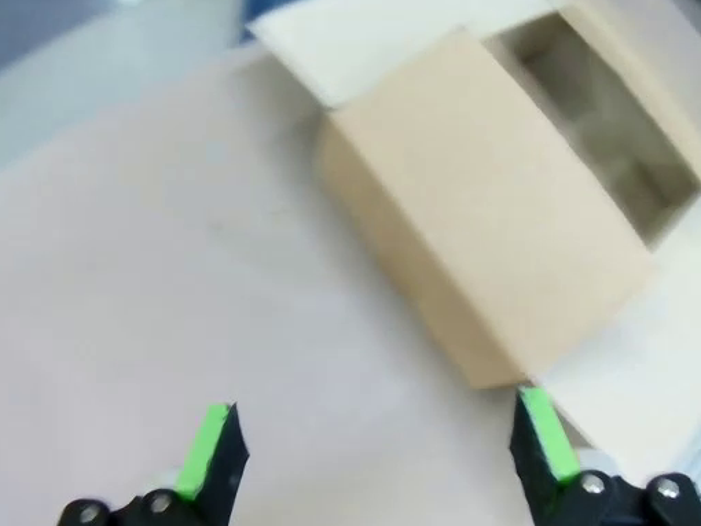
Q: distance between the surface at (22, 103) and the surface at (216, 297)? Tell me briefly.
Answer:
58.3in
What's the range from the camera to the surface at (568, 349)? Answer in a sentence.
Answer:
It's about 12.8in away.
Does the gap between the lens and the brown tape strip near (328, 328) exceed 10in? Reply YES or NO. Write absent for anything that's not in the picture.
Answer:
absent
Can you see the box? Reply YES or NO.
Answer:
YES
